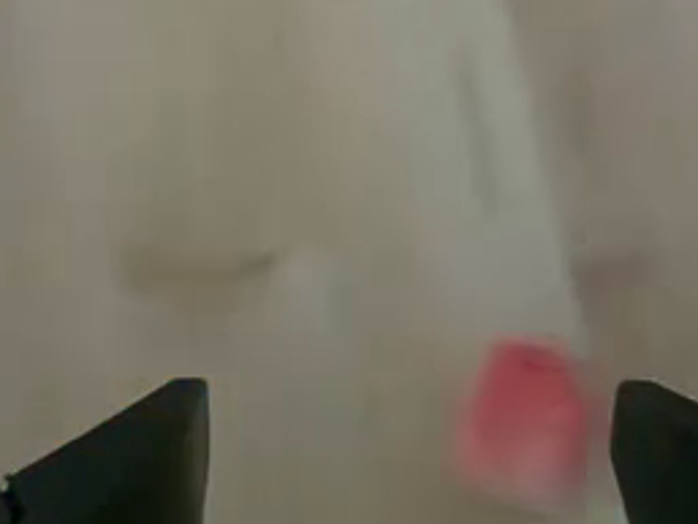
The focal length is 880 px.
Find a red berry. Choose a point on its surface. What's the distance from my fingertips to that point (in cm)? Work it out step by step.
Where the fingertips would meet: at (415, 417), depth ≈ 11.0 cm
Red berry: at (520, 422), depth ≈ 21.8 cm
Forward = object depth - fingertip depth = 21.8 - 11.0 = 10.8 cm
Right of the fingertips ≈ 3.6 cm
Down from the fingertips ≈ 2.0 cm
Distance = √(forward² + right² + down²) = √(10.8² + 3.6² + 2.0²) = 11.6 cm
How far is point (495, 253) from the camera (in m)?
0.23
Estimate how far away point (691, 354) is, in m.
0.22
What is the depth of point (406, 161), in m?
0.23
